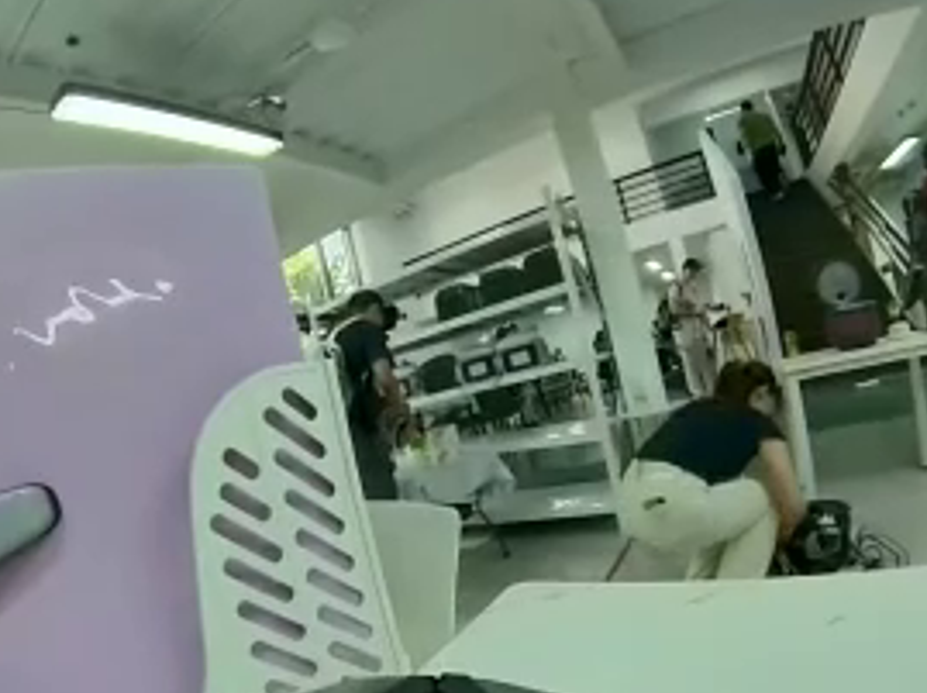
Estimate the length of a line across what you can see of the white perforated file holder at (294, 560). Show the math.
Actual span ≈ 10.2 cm
Opposite edges: (195, 548), (366, 509)
Span in the image = √((366 − 195)² + (548 − 509)²) = 175 px
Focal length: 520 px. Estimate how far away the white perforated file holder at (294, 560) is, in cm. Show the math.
Depth = focal length × actual span ÷ span in the image = 520 × 10.2 ÷ 175 = 30.3 cm
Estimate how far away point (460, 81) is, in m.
2.88
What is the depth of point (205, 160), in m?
3.04
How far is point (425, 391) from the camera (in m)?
3.60
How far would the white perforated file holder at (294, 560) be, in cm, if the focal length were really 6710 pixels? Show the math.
Depth = focal length × actual span ÷ span in the image = 6710 × 10.2 ÷ 175 = 391.1 cm
